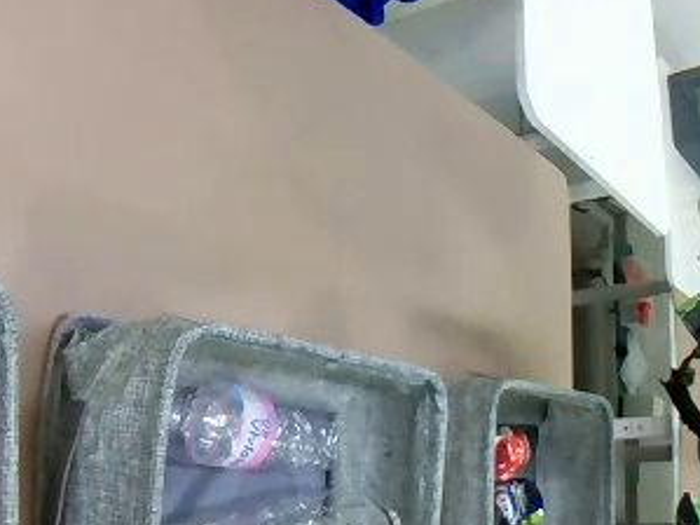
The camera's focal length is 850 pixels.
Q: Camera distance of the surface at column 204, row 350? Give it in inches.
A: Maybe 19.4 inches.
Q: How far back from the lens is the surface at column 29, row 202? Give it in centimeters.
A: About 48.4 centimeters from the camera.
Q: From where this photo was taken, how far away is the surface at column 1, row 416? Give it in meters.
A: Maybe 0.376 meters.
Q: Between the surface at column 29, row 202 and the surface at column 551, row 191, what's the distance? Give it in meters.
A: About 0.750 meters, straight-line.
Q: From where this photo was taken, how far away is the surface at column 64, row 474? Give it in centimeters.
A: Roughly 42.3 centimeters.
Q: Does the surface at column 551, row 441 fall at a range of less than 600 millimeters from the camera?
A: no
